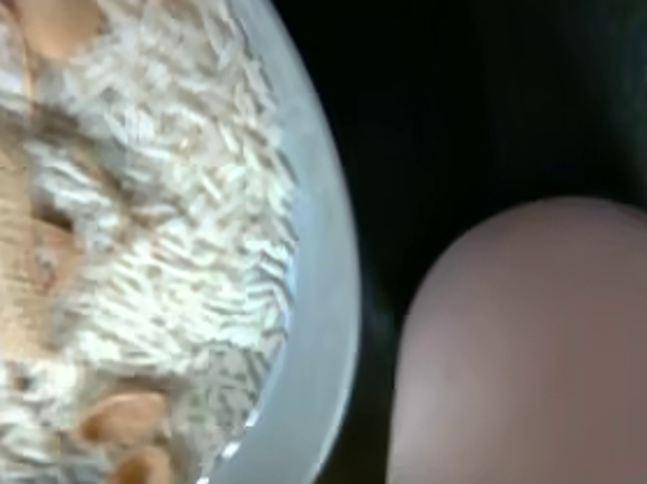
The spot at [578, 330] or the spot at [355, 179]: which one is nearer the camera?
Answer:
The spot at [578, 330]
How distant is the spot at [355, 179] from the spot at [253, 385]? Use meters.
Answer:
Approx. 0.047 meters
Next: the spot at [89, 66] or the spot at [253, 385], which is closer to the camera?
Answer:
The spot at [89, 66]
